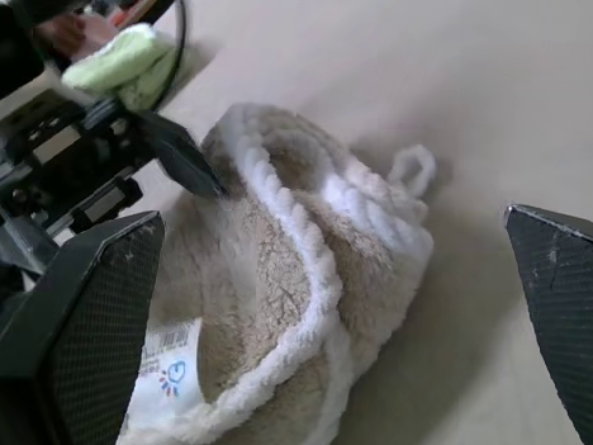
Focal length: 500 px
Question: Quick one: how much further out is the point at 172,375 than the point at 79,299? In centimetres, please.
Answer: Roughly 8.3 centimeters.

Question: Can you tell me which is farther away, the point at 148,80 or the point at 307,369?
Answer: The more distant is the point at 148,80.

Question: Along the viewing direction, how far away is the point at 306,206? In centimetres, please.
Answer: About 15.9 centimeters.

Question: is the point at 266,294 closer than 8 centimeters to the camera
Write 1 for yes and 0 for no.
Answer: 0

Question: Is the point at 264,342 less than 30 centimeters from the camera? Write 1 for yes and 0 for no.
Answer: 1

